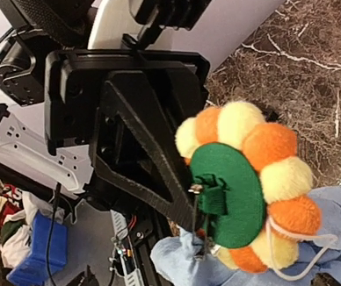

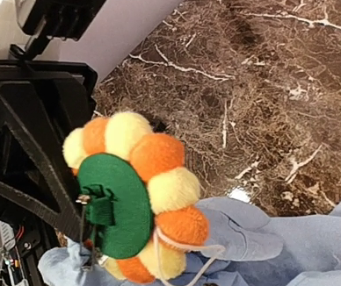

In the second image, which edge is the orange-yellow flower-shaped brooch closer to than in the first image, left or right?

Left

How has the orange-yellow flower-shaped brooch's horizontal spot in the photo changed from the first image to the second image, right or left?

Left

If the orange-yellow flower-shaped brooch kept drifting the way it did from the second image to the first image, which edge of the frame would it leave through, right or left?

Right

